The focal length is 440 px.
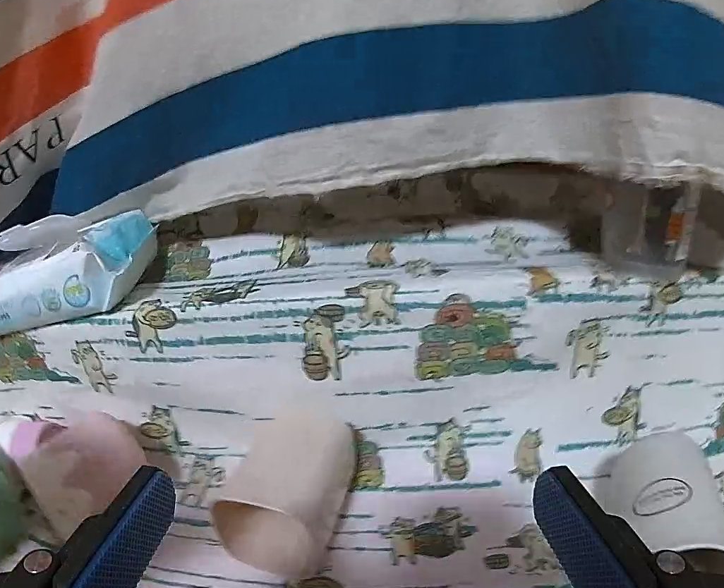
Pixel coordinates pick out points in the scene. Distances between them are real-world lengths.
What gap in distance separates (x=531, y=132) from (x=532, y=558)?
11.80 inches

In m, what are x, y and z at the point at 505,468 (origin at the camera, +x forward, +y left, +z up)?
(0.312, -0.116, -0.137)

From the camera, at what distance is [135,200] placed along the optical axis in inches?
14.07

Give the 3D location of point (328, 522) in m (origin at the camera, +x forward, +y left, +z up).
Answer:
(0.244, 0.021, -0.143)

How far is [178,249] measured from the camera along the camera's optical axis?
394 millimetres

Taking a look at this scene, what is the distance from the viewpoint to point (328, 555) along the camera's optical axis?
25.2cm

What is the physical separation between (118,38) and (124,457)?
0.328 meters

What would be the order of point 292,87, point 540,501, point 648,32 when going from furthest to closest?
point 292,87, point 648,32, point 540,501

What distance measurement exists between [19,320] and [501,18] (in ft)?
1.480

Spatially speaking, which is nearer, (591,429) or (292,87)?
(292,87)

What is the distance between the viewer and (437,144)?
294mm

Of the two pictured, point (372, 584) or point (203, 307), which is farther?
point (203, 307)

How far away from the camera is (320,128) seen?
29.0cm

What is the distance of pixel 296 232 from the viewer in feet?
1.278

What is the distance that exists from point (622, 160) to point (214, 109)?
11.63 inches

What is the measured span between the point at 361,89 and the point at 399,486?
295 millimetres

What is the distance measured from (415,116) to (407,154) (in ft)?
0.093

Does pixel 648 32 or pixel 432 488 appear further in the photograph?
pixel 432 488

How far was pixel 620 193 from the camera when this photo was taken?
274 millimetres

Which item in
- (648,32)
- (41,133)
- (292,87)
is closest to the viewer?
(648,32)

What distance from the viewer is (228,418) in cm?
32.1

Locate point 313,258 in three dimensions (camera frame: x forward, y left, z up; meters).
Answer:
(0.364, 0.041, 0.030)

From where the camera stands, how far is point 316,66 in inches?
10.75
